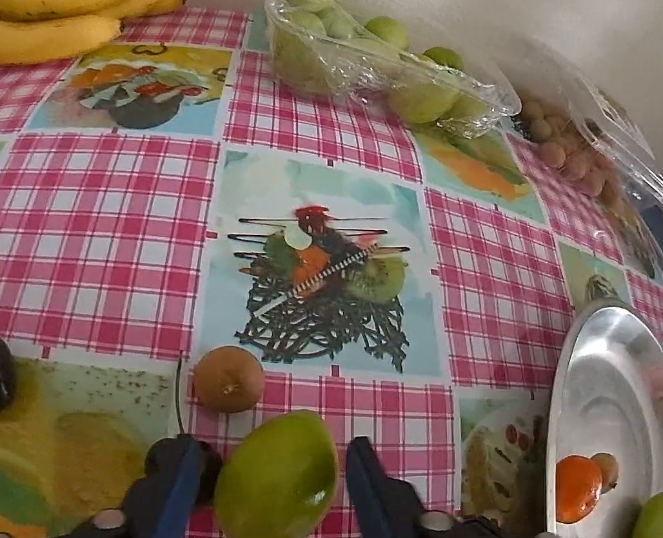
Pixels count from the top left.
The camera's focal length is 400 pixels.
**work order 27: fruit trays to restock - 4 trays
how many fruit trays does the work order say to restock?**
the work order says to restock 4 trays.

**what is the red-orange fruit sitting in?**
it's in the shiny metal dish on the right.

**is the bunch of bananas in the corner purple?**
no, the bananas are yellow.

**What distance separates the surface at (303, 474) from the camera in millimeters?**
112 mm

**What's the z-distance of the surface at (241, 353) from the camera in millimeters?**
139 mm

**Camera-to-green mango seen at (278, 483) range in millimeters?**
108 mm

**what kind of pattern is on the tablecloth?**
it has pink and white checks mixed with printed pictures of food.

